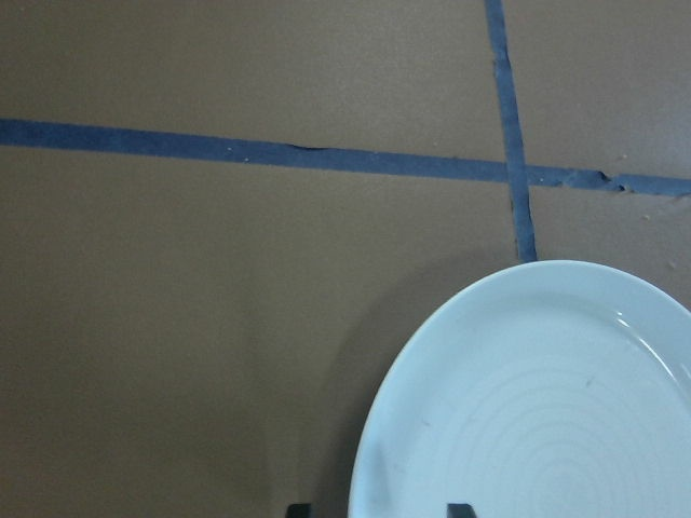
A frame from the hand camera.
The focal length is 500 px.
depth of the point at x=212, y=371 Approximately 0.186 meters.
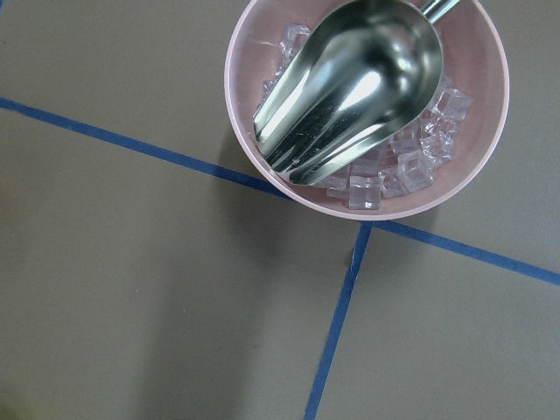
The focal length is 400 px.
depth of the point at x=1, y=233 Approximately 0.367 meters.
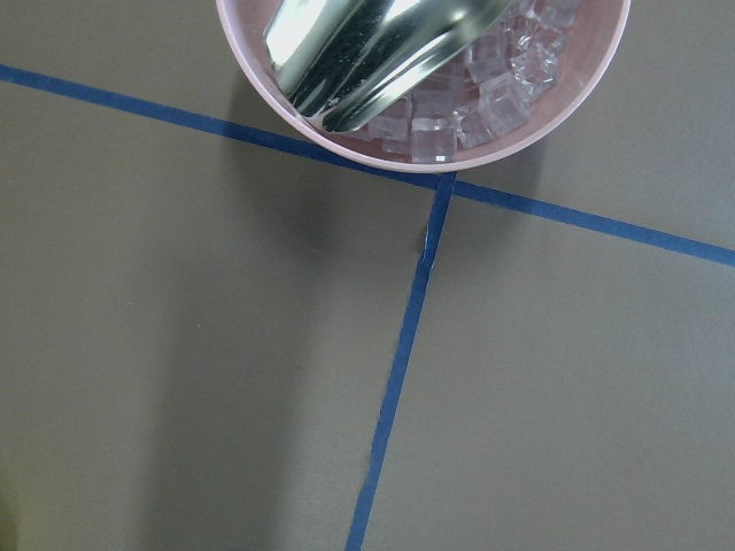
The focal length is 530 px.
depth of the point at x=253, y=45 Approximately 0.276 meters.
